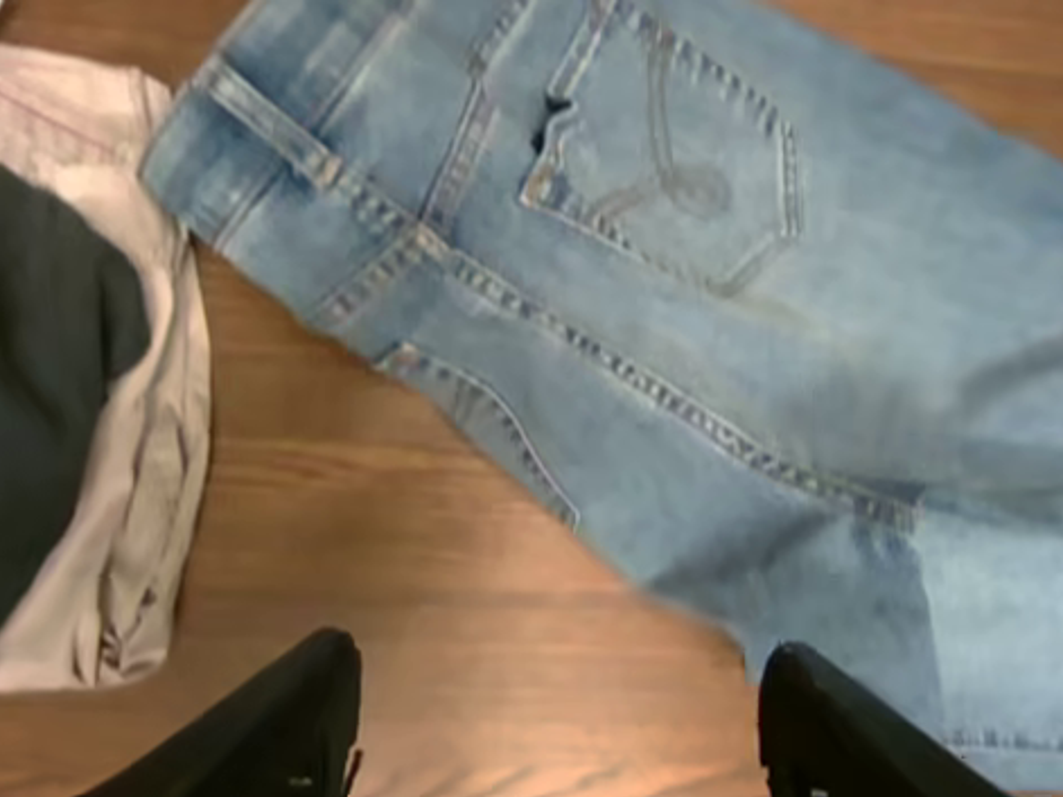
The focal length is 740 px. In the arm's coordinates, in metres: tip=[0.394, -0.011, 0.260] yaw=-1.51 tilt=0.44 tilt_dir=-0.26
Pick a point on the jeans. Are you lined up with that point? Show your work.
Jeans: pixel (748, 294)
Where the gripper would land: (483, 454)
Gap right in the image ≈ 0.133 m
Gap up in the image ≈ 0.082 m
Image right, in the arm's axes = (cos(yaw), sin(yaw)) = (cos(-1.51), sin(-1.51)) = (0.061, -0.998)
Image up, in the arm's axes = (-sin(yaw), cos(yaw)) = (0.998, 0.061)
Move = gap right × image right + gap up × image up = 0.133 × (0.061, -0.998) + 0.082 × (0.998, 0.061) = (0.090, -0.128) m
Goal = tip + move = (0.394, -0.011) + (0.090, -0.128) = (0.484, -0.139) m
Distance to move = √(0.090² + (-0.128)²) = 0.156 m
Lined up (within 0.02 m)? 0.156 ≥ 0.02, so no
